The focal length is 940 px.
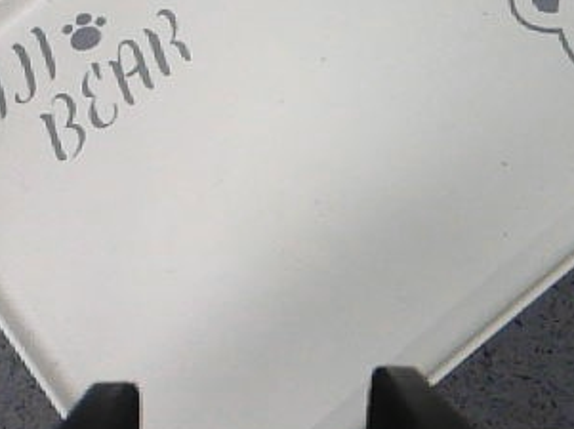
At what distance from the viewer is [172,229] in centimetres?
40.6

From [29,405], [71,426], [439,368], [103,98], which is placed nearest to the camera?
[71,426]

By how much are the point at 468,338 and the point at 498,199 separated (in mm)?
59

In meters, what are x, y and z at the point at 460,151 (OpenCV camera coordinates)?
(0.072, -0.026, 0.396)

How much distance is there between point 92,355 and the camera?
15.50 inches

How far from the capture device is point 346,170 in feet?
1.320

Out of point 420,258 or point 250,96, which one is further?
point 250,96

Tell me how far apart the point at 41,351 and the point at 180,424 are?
6.8 cm

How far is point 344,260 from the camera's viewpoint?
390mm

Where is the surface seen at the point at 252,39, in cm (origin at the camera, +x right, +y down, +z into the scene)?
(-1.6, -8.0, 42.7)

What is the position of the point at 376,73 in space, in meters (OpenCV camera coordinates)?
(0.039, -0.062, 0.413)

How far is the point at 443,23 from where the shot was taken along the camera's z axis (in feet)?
1.362

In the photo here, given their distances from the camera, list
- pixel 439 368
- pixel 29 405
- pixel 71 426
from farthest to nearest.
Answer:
1. pixel 29 405
2. pixel 439 368
3. pixel 71 426

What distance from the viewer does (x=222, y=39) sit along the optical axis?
0.430 metres

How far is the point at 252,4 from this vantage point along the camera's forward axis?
0.433 meters

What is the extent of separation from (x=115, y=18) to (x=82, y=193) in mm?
88

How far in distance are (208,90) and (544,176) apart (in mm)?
150

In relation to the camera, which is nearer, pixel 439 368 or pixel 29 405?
pixel 439 368

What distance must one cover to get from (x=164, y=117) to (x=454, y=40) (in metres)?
0.132

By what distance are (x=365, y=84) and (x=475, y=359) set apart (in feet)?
0.414

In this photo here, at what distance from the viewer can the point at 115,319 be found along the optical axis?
0.397 m

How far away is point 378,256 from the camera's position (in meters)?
0.389

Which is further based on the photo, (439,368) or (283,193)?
(283,193)
